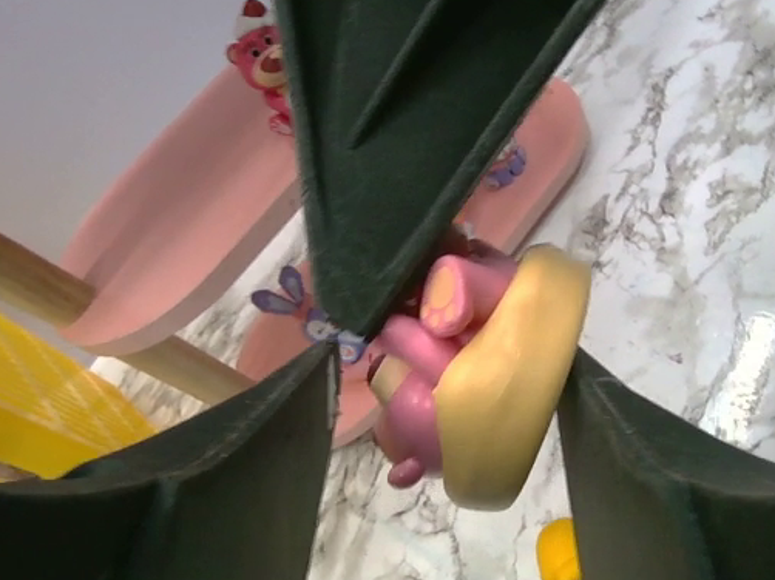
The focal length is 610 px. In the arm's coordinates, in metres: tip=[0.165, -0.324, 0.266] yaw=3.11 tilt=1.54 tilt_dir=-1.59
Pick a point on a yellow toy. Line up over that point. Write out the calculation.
Yellow toy: at (558, 565)
Spot straight below the gripper: (445, 356)
Gap right in the picture ~ -0.039 m, ignoring height (the point only appears right of the landing spot because of the viewpoint)
Gap up in the picture ~ -0.004 m
Picture right, in the arm's axes = (cos(yaw), sin(yaw)) = (cos(3.11), sin(3.11)) = (-1.000, 0.032)
Picture up, in the arm's axes = (-sin(yaw), cos(yaw)) = (-0.032, -1.000)
Move = gap right * picture right + gap up * picture up = -0.039 * (-1.000, 0.032) + (-0.004) * (-0.032, -1.000) = (0.039, 0.003) m
Target = tip + move = (0.165, -0.324) + (0.039, 0.003) = (0.204, -0.321) m
Length of the move = sqrt(0.039**2 + 0.003**2) = 0.039 m
Lined up already (within 0.02 m)? 0.039 >= 0.02, so no
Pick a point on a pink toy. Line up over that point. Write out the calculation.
Pink toy: at (253, 53)
Spot straight below the gripper: (445, 356)
Gap right in the picture ~ -0.120 m
Gap up in the picture ~ 0.213 m
Picture right, in the arm's axes = (cos(yaw), sin(yaw)) = (cos(3.11), sin(3.11)) = (-1.000, 0.032)
Picture up, in the arm's axes = (-sin(yaw), cos(yaw)) = (-0.032, -1.000)
Move = gap right * picture right + gap up * picture up = -0.120 * (-1.000, 0.032) + 0.213 * (-0.032, -1.000) = (0.113, -0.217) m
Target = tip + move = (0.165, -0.324) + (0.113, -0.217) = (0.278, -0.541) m
Length of the move = sqrt(0.113**2 + (-0.217)**2) = 0.245 m
Lined up already (within 0.02 m)? 0.245 >= 0.02, so no
